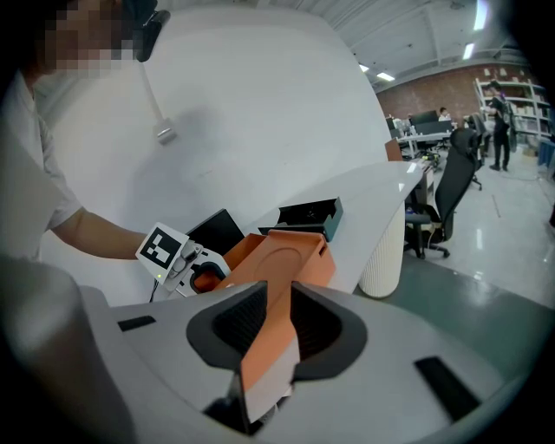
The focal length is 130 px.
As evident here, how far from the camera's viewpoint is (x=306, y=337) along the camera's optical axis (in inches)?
3.16

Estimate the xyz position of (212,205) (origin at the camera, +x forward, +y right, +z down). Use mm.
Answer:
(565, -310, -69)

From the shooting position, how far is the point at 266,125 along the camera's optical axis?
587mm

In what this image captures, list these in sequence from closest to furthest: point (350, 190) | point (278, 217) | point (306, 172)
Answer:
point (350, 190), point (278, 217), point (306, 172)

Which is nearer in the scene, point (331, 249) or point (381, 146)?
point (331, 249)

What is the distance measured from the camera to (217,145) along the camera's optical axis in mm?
518

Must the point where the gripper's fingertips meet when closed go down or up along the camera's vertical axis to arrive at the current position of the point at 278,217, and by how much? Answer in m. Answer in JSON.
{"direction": "up", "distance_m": 0.068}

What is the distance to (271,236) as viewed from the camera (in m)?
0.276

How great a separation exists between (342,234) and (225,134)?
25.04 inches

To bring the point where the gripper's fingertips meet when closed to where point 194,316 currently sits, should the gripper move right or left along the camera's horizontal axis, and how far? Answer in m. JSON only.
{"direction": "left", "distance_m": 0.034}

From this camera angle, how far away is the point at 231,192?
58.9 centimetres

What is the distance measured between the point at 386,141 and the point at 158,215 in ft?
6.510

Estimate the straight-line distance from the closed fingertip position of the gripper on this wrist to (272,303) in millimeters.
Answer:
50

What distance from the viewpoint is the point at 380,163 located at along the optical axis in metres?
0.556

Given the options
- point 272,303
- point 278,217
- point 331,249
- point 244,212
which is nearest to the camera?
point 272,303

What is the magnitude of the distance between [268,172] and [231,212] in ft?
0.906

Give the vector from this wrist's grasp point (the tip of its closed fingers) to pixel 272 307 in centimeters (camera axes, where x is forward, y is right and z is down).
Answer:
(2.0, -0.1, 4.1)

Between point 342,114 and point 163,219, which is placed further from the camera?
point 342,114

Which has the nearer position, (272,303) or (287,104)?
(272,303)

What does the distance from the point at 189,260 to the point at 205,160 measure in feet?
1.599

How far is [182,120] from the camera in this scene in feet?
1.395

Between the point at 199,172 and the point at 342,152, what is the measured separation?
90.2 centimetres

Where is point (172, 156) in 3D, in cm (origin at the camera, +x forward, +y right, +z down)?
(44.7, -47.7, -28.4)

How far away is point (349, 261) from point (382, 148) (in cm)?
147.9

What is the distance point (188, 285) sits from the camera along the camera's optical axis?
0.652 ft

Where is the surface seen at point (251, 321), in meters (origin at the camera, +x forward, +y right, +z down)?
(0.078, -0.020, 0.071)

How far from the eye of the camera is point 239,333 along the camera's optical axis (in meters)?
0.065
